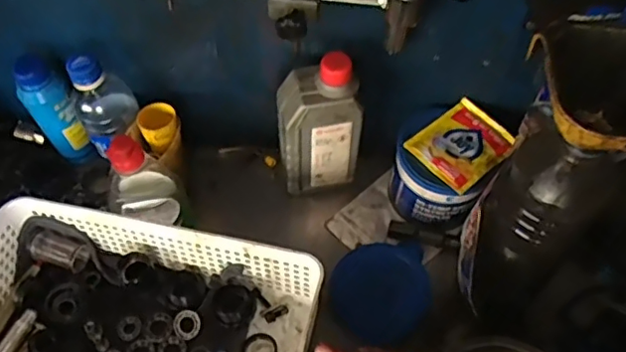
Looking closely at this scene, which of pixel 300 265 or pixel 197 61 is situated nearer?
pixel 300 265

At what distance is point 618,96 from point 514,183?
0.300 feet

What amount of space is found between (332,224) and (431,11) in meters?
0.25

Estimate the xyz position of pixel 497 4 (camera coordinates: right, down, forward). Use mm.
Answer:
(167, -155, 513)

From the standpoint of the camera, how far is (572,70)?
376mm

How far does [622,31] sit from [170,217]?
43.9 cm

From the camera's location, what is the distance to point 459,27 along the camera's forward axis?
1.782 ft

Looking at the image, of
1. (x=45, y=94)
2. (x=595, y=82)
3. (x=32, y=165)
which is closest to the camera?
(x=595, y=82)

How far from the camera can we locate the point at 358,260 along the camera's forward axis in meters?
0.60

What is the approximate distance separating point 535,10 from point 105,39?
1.375 ft

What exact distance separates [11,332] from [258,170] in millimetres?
313

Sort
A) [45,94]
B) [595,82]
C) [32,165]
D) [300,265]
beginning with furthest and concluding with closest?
[32,165] > [45,94] > [300,265] > [595,82]

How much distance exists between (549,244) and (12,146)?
587 millimetres

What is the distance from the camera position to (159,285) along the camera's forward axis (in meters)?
0.58

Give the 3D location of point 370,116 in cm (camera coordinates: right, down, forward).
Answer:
(6.7, -7.0, 67.0)

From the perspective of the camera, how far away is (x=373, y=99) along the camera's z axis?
2.143 feet

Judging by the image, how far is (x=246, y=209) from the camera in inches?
27.55

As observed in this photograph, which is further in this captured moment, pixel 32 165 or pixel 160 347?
pixel 32 165

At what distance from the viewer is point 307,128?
0.56 meters

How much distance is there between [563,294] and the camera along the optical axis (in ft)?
2.00

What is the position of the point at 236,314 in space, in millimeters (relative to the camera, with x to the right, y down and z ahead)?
(-75, 137, 562)

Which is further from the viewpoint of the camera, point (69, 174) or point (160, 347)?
point (69, 174)

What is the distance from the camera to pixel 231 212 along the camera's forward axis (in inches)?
26.94
